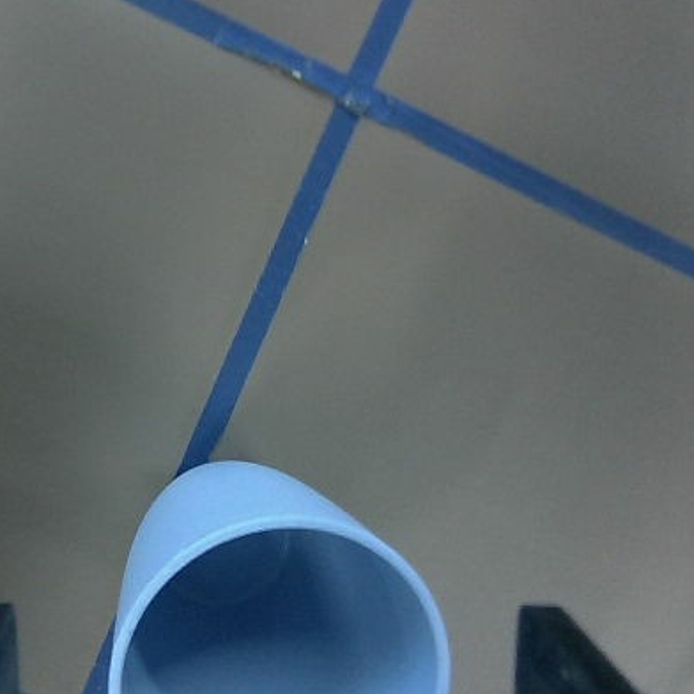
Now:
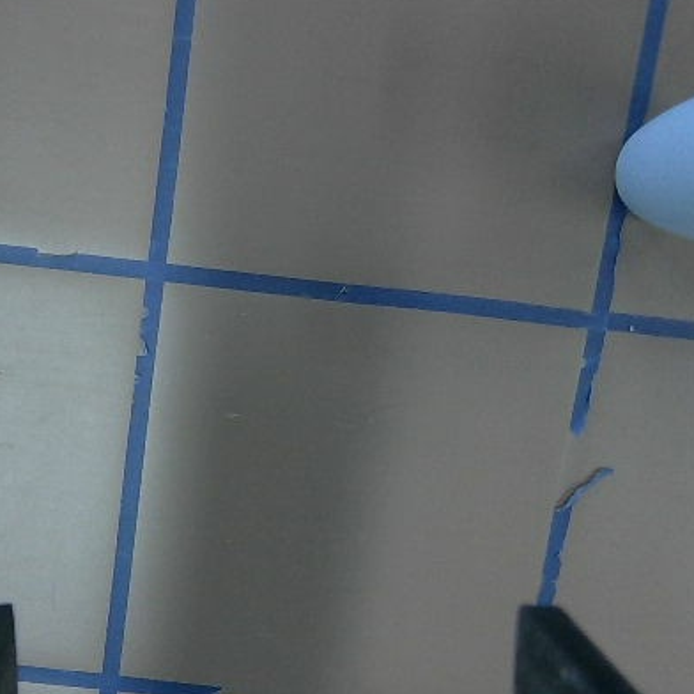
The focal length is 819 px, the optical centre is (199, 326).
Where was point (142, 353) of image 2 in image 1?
out of view
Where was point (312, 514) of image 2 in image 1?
out of view
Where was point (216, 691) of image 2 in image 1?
out of view
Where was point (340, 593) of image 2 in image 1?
out of view
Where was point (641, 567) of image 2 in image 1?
out of view
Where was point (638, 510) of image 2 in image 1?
out of view
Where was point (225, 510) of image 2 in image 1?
out of view
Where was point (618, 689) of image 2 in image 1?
on the gripper
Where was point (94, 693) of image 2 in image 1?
out of view
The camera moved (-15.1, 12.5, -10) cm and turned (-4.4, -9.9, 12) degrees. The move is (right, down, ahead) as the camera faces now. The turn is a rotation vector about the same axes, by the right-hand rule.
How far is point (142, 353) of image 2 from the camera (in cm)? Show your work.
Match in image 1: out of view, so can't triangulate
Depth ~ 44.3 cm
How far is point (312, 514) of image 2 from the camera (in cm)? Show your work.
Match in image 1: out of view, so can't triangulate
Depth ~ 45.6 cm
